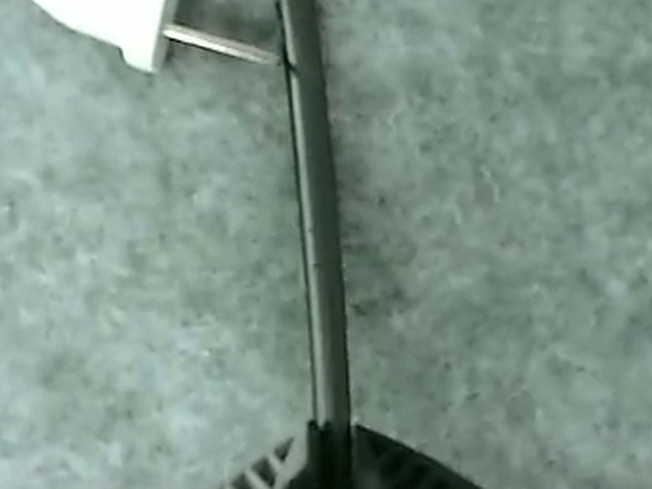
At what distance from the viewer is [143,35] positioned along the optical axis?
0.10m

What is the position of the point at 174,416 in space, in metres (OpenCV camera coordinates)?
(-0.020, 0.023, 0.117)

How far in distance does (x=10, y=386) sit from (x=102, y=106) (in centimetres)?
3.9

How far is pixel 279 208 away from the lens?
108 mm

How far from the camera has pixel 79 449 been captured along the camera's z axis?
119mm

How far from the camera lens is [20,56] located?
105 mm

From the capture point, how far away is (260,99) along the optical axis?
0.10 meters

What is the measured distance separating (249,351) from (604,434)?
0.05 m

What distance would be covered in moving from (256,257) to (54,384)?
0.03 meters

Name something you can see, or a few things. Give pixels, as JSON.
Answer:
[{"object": "black cord", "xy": [316, 276]}]

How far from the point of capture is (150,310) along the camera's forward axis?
0.370 ft

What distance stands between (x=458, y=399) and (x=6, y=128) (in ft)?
0.21

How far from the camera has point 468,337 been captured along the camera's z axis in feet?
0.36

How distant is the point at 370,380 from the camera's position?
0.11 metres

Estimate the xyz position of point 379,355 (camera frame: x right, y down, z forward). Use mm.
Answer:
(7, 14, 113)
